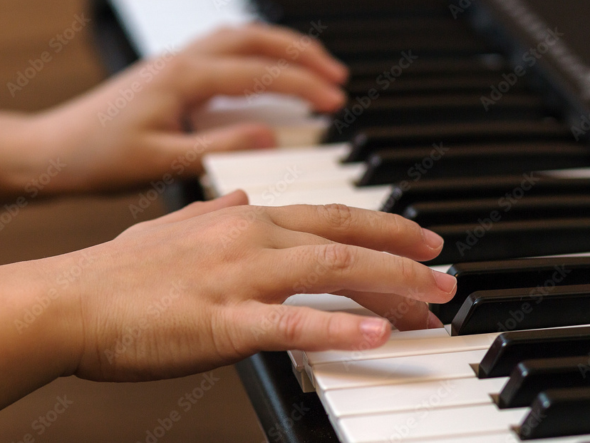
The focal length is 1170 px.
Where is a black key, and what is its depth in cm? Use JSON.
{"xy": [493, 190], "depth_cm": 38.8}
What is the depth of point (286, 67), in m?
0.478
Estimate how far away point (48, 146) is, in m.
0.483
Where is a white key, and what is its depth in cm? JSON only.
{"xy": [407, 347], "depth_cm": 32.6}
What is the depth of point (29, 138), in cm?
49.0
